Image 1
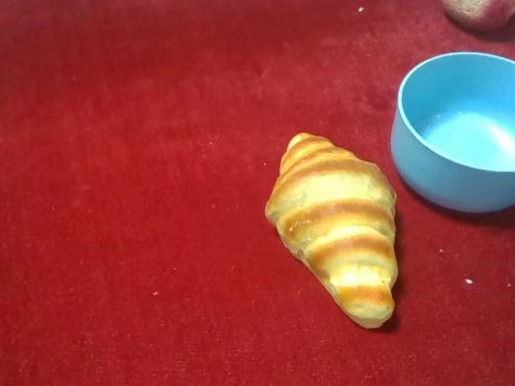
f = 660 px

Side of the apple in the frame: right.
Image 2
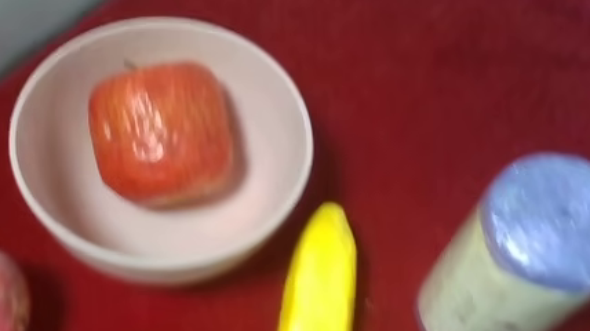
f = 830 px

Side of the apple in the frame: left.
